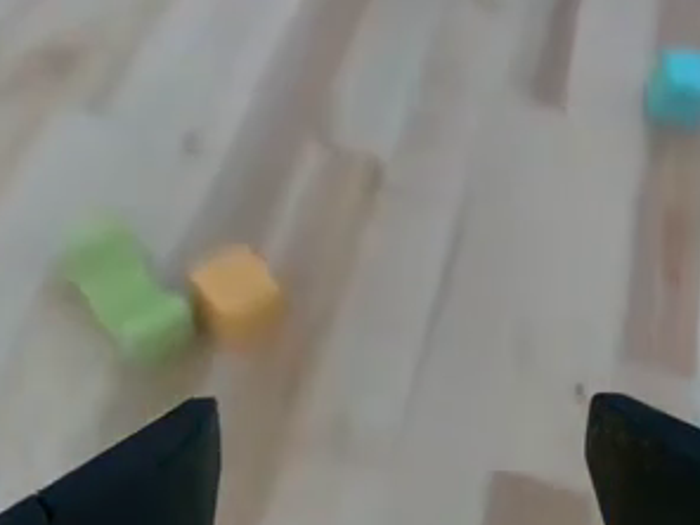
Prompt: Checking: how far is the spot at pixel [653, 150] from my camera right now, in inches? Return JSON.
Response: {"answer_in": 18.0}

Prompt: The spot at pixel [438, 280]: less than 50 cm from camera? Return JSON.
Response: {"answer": true}

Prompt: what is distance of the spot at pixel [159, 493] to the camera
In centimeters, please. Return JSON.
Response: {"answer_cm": 7.8}

